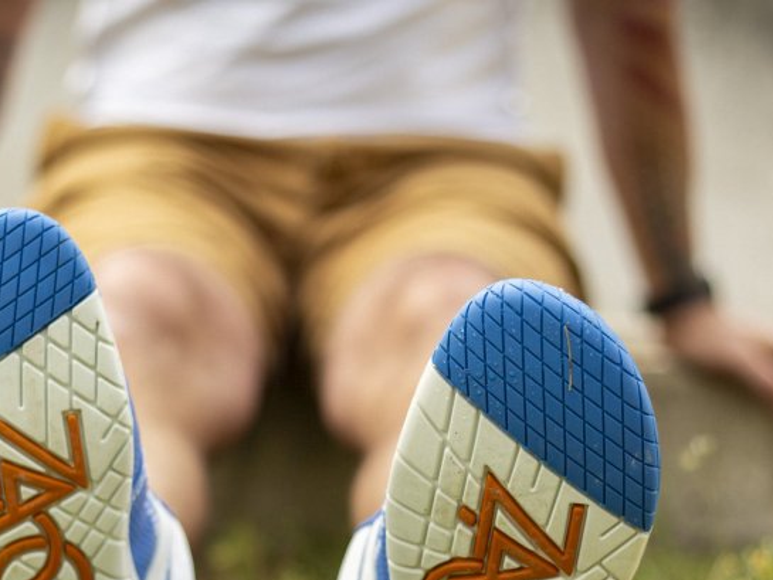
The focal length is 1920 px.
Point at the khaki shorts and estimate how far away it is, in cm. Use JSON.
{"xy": [302, 209], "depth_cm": 149.5}
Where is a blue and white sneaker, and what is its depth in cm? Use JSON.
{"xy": [36, 504], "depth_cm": 96.7}
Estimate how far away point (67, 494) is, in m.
0.97
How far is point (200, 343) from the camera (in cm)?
130.4
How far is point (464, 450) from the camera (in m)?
0.95
